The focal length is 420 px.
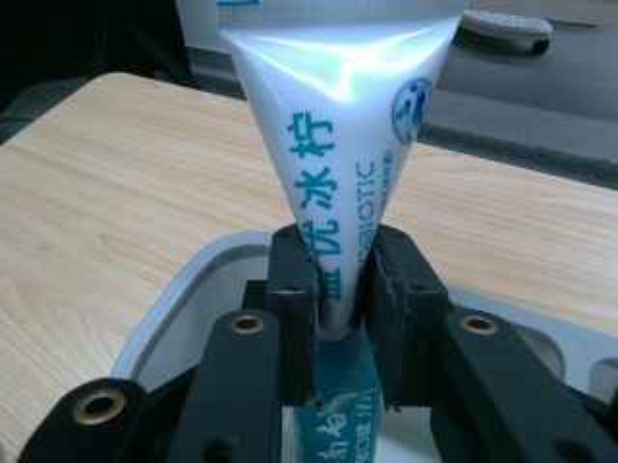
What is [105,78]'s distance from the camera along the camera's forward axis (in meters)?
0.43

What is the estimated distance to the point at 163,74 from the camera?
1.29 metres

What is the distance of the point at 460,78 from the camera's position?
147.3cm

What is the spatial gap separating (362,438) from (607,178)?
52.18 inches

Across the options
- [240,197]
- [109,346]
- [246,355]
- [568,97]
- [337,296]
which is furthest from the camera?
[568,97]

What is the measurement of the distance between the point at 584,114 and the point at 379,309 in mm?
1539

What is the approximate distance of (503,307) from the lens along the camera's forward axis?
10.7 centimetres

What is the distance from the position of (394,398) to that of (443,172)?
0.875 feet

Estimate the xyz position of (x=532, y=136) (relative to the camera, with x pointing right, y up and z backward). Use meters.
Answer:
(0.667, 0.286, -1.264)

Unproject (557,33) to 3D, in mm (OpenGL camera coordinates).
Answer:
(970, 775, -1651)

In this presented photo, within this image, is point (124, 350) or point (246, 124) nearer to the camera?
point (124, 350)

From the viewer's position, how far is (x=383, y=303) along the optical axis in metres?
0.09

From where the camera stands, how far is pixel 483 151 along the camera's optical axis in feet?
4.03

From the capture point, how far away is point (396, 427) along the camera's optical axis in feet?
0.65

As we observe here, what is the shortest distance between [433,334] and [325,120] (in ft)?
0.14

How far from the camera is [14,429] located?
0.685 ft

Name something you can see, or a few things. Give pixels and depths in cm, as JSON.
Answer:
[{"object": "pale grey cup", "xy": [180, 298], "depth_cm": 13.1}, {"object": "white toothpaste tube", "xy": [340, 124], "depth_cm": 7.1}]

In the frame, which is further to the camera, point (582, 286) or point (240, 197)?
point (240, 197)
